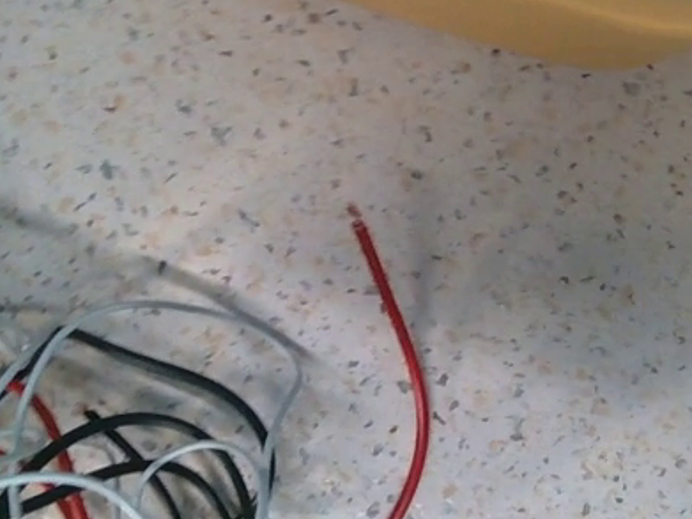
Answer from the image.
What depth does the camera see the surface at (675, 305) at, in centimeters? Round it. 17
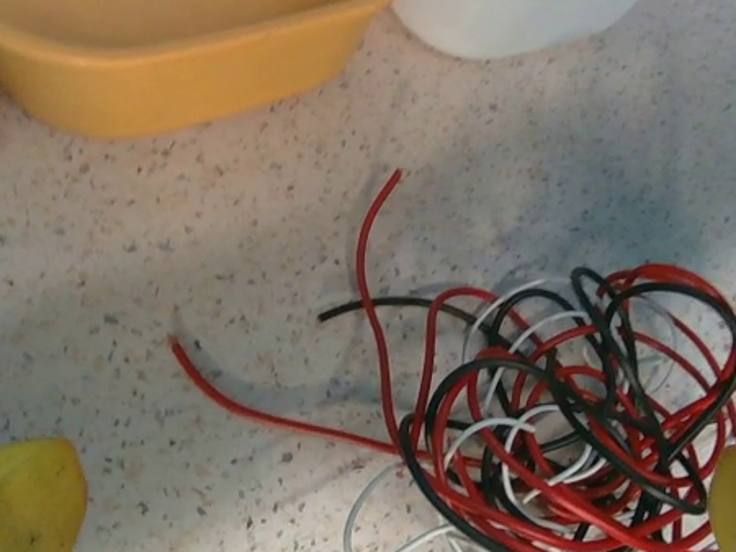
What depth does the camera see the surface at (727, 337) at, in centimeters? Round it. 28
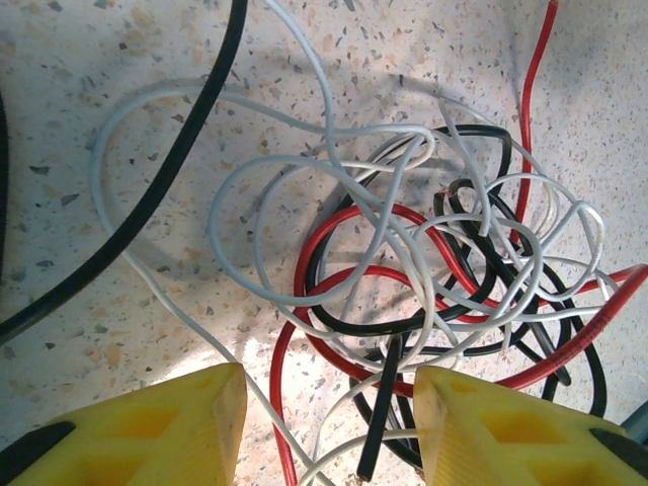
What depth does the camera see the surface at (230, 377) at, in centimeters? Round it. 8
